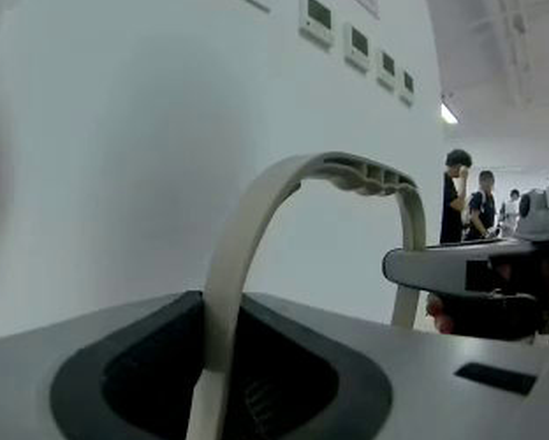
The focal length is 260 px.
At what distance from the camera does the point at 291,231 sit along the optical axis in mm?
431

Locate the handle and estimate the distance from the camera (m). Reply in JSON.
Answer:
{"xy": [256, 215], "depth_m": 0.102}

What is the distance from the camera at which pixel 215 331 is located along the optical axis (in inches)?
4.00

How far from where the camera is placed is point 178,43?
0.261 metres

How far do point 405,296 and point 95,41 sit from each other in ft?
1.232

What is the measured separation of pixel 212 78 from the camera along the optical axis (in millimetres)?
300

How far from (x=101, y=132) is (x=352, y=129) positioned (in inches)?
18.04

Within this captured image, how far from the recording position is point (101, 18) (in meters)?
0.194

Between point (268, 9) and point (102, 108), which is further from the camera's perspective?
point (268, 9)

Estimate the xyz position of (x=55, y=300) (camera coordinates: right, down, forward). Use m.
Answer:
(-0.218, 0.095, 0.219)

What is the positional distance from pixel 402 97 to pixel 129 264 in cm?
75.6

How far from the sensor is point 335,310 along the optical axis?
541 millimetres

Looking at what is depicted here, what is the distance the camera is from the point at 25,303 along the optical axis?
198mm

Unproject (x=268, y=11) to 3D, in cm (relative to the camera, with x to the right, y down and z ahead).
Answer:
(0.5, -32.6, 34.4)

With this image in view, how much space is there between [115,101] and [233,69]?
0.168 m

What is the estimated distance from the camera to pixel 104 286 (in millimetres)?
253

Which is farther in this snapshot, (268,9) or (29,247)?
(268,9)

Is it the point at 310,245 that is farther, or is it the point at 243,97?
the point at 310,245
